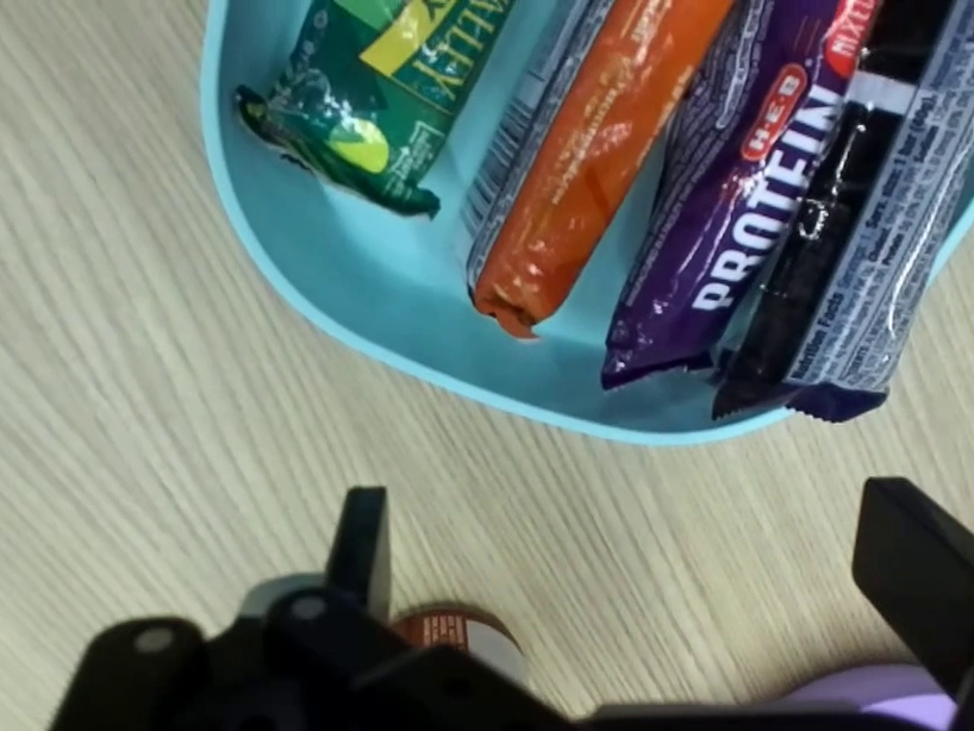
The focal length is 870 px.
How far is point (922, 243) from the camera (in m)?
0.197
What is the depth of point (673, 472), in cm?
27.9
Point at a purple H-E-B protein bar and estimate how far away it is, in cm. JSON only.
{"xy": [749, 202], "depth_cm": 20.2}
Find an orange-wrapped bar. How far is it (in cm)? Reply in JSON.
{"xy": [600, 166], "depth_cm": 19.0}
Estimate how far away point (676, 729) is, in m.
0.090
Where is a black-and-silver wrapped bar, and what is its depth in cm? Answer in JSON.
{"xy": [881, 213], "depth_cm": 19.6}
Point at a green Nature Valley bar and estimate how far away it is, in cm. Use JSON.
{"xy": [392, 107], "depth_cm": 19.7}
